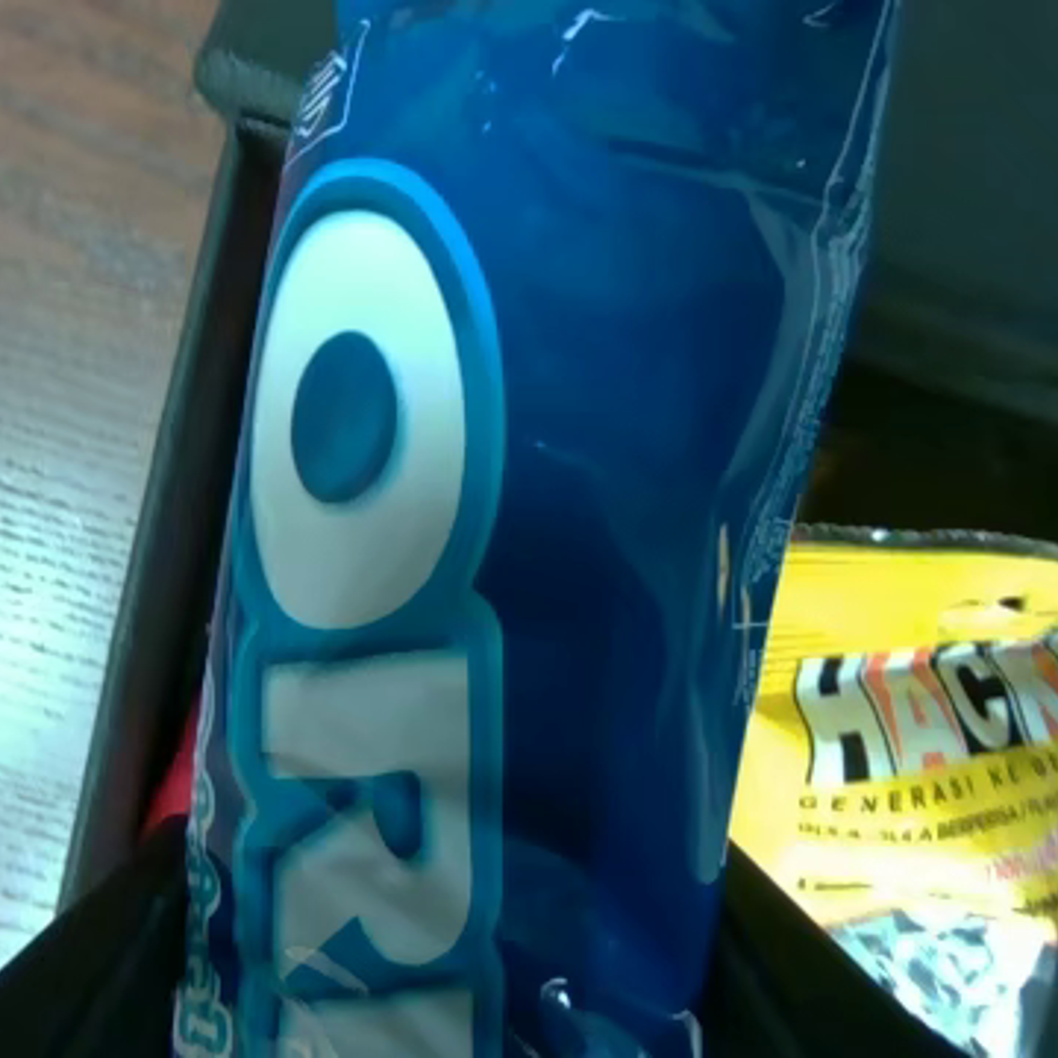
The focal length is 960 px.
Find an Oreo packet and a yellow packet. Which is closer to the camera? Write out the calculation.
Oreo packet: at (574, 210), depth ~ 6.1 cm
Yellow packet: at (921, 753), depth ~ 16.5 cm
Compare the depths: 6.1 < 16.5
Closer to the camera: Oreo packet
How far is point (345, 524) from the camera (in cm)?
6.6
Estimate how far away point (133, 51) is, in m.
0.18
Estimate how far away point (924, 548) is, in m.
0.16
